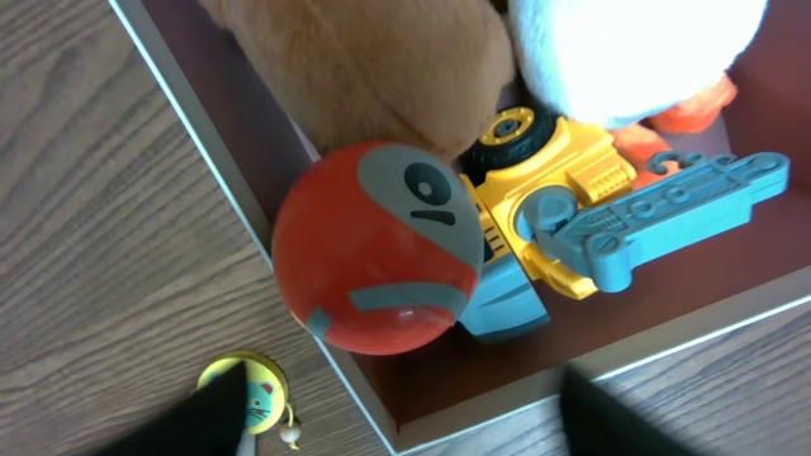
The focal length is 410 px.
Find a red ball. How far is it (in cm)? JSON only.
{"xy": [378, 252], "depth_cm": 9.2}
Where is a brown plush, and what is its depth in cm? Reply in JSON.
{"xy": [382, 69], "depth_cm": 11.5}
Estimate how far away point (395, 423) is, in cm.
14.6
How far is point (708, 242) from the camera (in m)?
0.159
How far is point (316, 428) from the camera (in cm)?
25.0
